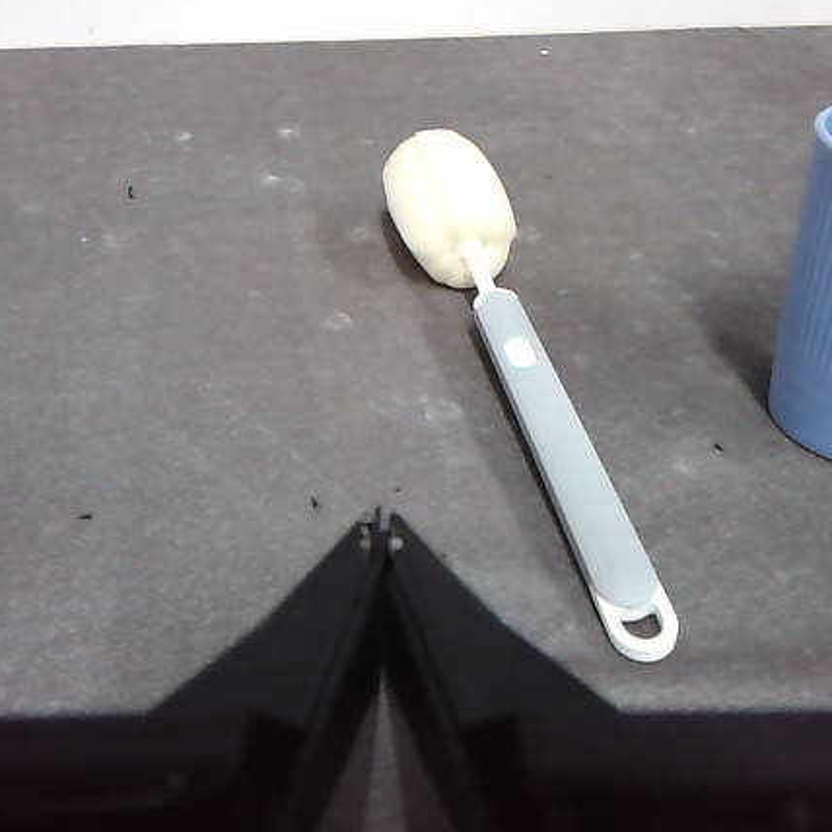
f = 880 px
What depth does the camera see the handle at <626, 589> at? ~24.8 cm
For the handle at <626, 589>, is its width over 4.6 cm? no
